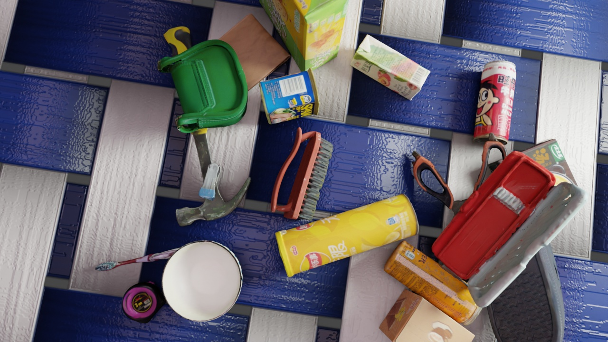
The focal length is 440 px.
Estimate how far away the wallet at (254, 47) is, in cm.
73.0
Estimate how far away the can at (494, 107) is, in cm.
72.3
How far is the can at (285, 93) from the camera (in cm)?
68.7
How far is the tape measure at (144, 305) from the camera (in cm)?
66.9
